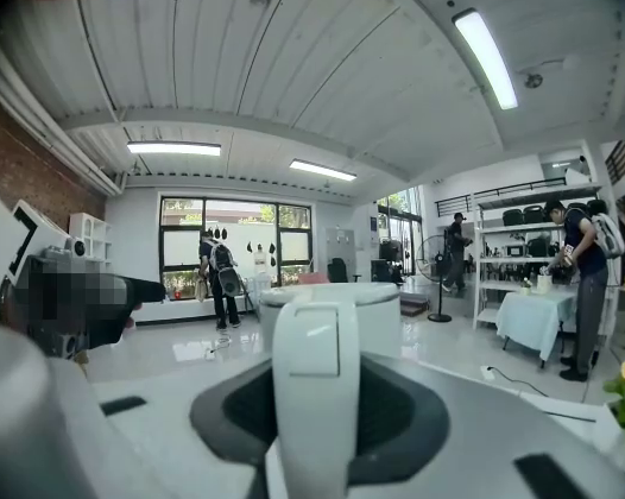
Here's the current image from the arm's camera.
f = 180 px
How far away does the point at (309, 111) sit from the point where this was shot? Around 1.899 meters
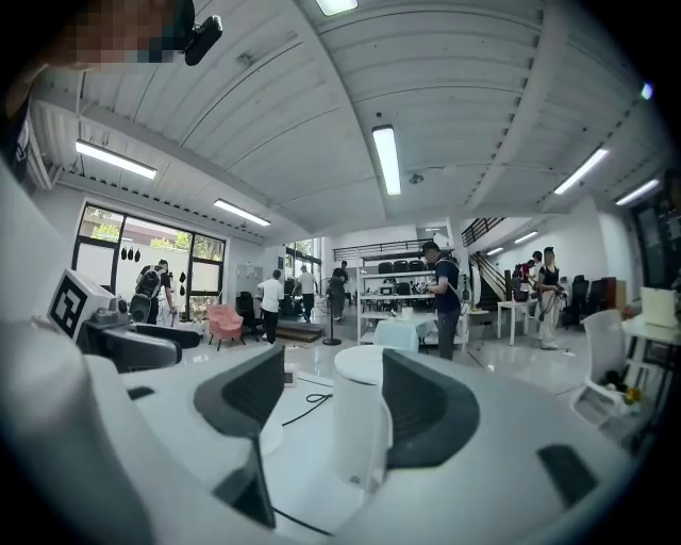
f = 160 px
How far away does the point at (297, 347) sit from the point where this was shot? Around 3.023 meters
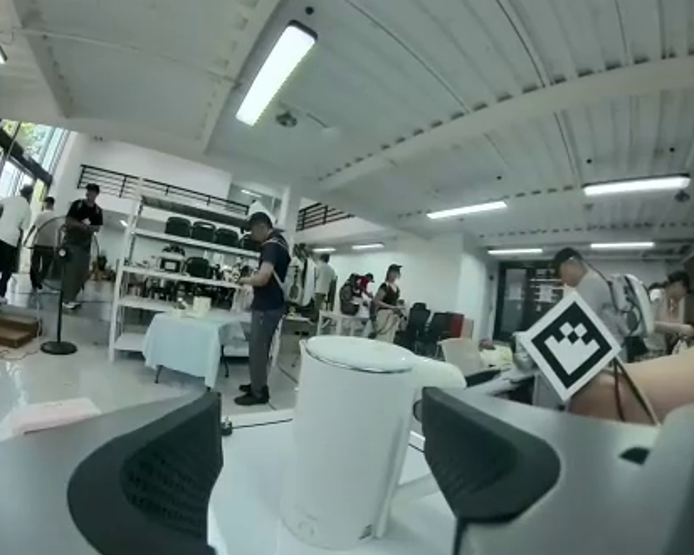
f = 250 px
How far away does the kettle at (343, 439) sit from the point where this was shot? Around 0.221 meters
